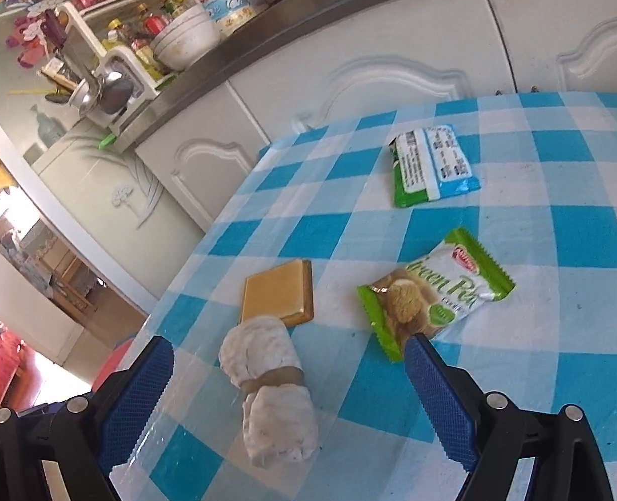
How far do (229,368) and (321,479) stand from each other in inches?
3.41

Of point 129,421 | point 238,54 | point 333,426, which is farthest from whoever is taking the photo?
point 238,54

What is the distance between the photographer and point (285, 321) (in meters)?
0.21

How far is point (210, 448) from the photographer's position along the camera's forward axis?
0.17m

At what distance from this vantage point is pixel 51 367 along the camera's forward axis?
193.4 cm

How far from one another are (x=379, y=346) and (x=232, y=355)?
8.9 cm

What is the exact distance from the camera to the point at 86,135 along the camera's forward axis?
2.110 feet

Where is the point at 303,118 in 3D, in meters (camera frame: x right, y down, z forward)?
(-0.007, -0.211, 0.464)

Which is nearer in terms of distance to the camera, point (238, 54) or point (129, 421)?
point (129, 421)

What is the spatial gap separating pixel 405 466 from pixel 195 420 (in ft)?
0.50

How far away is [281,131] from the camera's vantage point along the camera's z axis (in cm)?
49.8

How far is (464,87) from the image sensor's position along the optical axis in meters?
0.32

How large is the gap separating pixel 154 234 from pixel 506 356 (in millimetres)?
899

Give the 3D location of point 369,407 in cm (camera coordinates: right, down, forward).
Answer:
(3.4, 8.4, 14.9)

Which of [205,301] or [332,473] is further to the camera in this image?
[205,301]

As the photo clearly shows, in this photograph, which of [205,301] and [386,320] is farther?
[205,301]

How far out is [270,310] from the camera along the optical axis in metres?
0.22

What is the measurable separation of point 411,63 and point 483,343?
0.35 meters

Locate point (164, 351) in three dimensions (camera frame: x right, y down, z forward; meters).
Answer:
(-0.052, 0.037, 0.098)

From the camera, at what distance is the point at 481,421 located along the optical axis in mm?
63

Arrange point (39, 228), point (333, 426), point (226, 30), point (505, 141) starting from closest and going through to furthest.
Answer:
point (333, 426) < point (505, 141) < point (226, 30) < point (39, 228)

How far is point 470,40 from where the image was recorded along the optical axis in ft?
0.88

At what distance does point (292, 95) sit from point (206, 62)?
150mm
